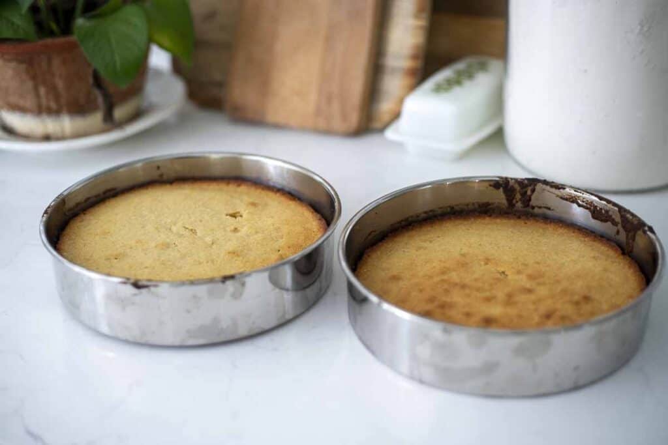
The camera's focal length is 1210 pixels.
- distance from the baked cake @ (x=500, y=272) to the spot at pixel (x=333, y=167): 0.274 metres
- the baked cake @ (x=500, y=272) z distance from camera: 0.855 metres
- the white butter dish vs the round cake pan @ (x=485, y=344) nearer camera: The round cake pan
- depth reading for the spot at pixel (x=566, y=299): 0.819 metres
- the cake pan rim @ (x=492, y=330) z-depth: 0.746 metres
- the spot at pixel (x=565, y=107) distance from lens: 0.964 metres
